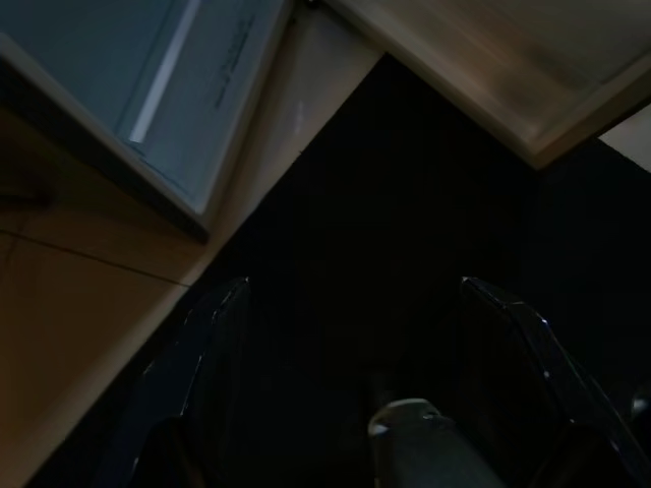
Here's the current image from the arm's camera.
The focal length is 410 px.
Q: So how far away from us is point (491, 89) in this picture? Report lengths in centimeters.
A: roughly 59.6 cm
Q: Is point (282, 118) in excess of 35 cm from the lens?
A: yes
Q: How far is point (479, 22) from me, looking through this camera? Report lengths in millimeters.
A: roughly 525 mm
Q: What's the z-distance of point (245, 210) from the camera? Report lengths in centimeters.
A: roughly 65.3 cm
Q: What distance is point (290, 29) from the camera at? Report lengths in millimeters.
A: roughly 728 mm
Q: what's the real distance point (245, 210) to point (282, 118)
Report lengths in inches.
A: roughly 6.9 in
